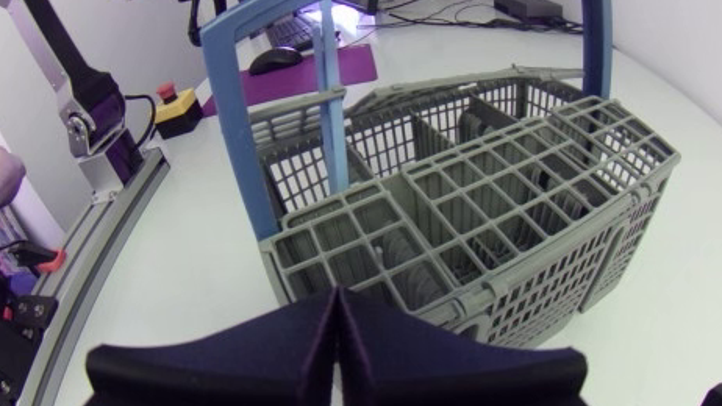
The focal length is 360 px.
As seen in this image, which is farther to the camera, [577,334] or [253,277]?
[253,277]

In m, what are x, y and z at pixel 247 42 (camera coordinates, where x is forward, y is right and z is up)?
(1.049, -0.369, 0.532)

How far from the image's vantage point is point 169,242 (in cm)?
34.2

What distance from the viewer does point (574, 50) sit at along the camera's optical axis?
577 mm

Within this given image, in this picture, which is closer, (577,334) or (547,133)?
(547,133)

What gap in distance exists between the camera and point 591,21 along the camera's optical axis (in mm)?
159

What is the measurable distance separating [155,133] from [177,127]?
0.306 feet

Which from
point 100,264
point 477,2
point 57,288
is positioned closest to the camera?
point 57,288

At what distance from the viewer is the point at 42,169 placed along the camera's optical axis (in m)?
0.975

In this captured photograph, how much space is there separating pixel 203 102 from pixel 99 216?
0.403 m

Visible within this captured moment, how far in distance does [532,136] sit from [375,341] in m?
0.138

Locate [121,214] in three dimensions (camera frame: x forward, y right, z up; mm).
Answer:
(356, -286, -14)

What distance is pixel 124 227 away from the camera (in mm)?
358

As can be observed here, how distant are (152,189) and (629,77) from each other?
787 millimetres

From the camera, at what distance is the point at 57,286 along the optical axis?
0.849 feet

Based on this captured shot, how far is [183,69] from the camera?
2.137m

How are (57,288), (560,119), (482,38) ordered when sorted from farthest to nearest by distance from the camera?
(482,38), (57,288), (560,119)

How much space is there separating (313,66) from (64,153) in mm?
1213

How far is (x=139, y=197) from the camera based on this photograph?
39.6 centimetres

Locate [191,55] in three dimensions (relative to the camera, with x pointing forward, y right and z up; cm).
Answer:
(223.1, -122.8, 108.9)

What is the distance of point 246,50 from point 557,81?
96.2 centimetres

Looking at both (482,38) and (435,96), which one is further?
(482,38)

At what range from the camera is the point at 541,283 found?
5.03 inches
